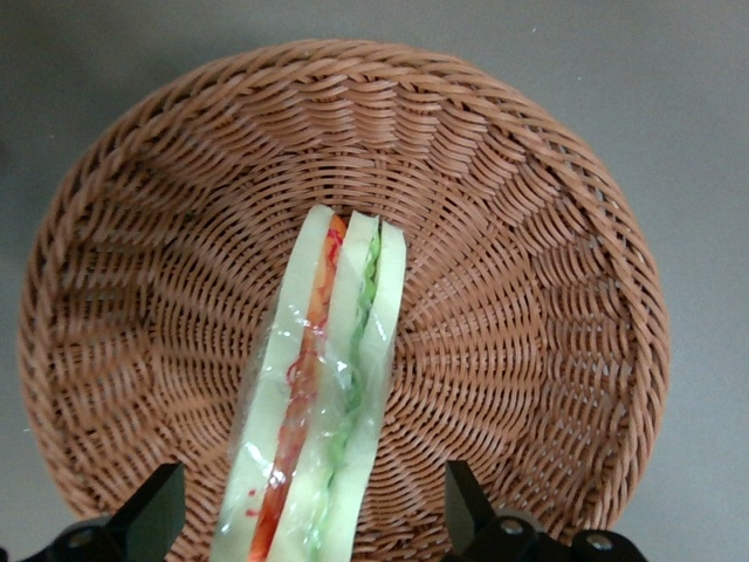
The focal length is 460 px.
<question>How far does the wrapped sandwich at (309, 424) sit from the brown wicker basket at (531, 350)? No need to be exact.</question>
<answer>13 centimetres.</answer>
